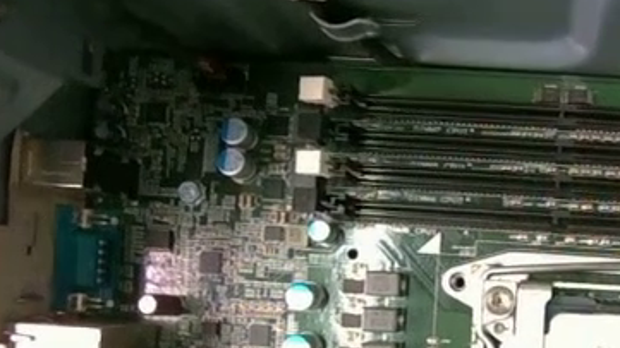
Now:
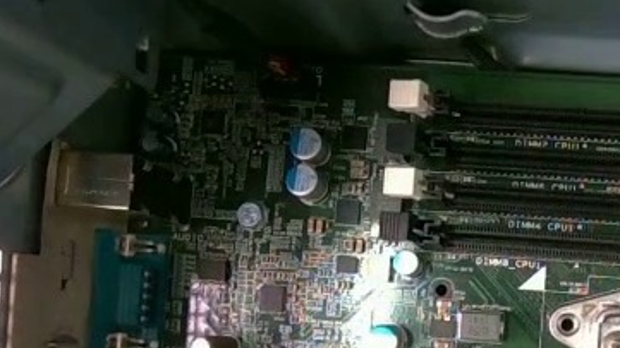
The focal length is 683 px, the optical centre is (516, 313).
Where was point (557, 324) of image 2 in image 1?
[449, 282]
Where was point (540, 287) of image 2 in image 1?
[435, 250]
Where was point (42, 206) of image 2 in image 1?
[8, 185]
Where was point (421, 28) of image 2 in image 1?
[326, 33]
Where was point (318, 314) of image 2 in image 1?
[249, 276]
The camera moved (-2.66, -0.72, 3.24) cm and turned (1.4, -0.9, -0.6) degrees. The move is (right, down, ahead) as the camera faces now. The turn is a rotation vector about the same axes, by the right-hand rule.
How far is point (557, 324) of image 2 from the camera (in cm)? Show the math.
In image 1: (449, 282)
Lens distortion: small
Corrected for the turn = (449, 282) rotated by (-1.4, 0.9, 0.6) degrees = (460, 298)
Parallax in x = 460 - 557 = -97 px
Pixels from centre = 460 - 516 = -56 px
Depth = (focal length · move right - pixels from centre · move ahead) / parallax = (683 · (-2.66) - (-56) · 3.24) / (-97) = (-1816.78 - (-181.44)) / (-97) = -1635.34 / (-97) = 16.9 cm
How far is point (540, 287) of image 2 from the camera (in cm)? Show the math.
In image 1: (435, 250)
Lens distortion: small
Corrected for the turn = (435, 250) rotated by (-1.4, 0.9, 0.6) degrees = (447, 266)
Parallax in x = 447 - 540 = -93 px
Pixels from centre = 447 - 516 = -69 px
Depth = (focal length · move right - pixels from centre · move ahead) / parallax = (683 · (-2.66) - (-69) · 3.24) / (-93) = (-1816.78 - (-223.56)) / (-93) = -1593.22 / (-93) = 17.1 cm
